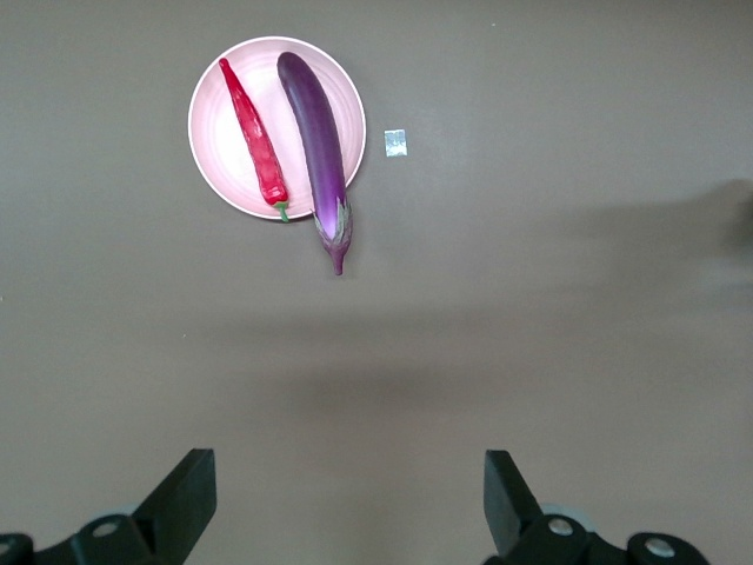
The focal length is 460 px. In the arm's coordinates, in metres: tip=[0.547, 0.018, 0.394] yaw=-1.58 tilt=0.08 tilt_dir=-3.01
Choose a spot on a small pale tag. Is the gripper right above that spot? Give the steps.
Small pale tag: pixel (397, 141)
Where the gripper would land: (368, 283)
Error right in the image ≈ 0.037 m
Error up in the image ≈ 0.166 m
Image right, in the arm's axes = (cos(yaw), sin(yaw)) = (cos(-1.58), sin(-1.58)) = (-0.009, -1.000)
Image up, in the arm's axes = (-sin(yaw), cos(yaw)) = (1.000, -0.009)
Move = error right · image right + error up · image up = 0.037 · (-0.009, -1.000) + 0.166 · (1.000, -0.009) = (0.166, -0.038) m
New position = tip + move = (0.547, 0.018) + (0.166, -0.038) = (0.713, -0.020) m
Length of the move = √(0.166² + (-0.038)²) = 0.170 m
Lined up (within 0.02 m)? 0.170 ≥ 0.02, so no
